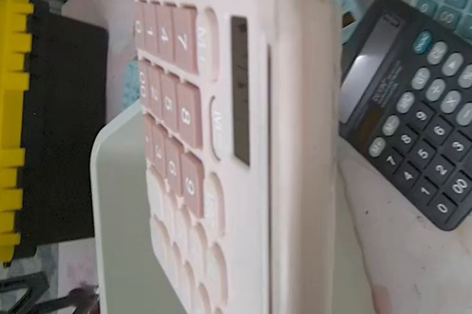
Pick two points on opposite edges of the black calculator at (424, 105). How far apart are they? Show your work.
Physical size ≈ 11.6 cm
Edge pixels: (377, 168), (471, 44)
Size in the image = √((471 - 377)² + (168 - 44)²) = 156 px
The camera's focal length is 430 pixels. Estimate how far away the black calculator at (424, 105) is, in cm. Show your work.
Distance = focal length · physical size / size in the image = 430 · 11.6 / 156 = 32.0 cm
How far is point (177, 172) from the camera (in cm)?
15.7
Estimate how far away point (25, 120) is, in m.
0.607
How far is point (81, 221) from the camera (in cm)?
66.3
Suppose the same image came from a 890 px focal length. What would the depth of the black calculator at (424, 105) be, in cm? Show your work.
Distance = focal length · physical size / size in the image = 890 · 11.6 / 156 = 66.2 cm
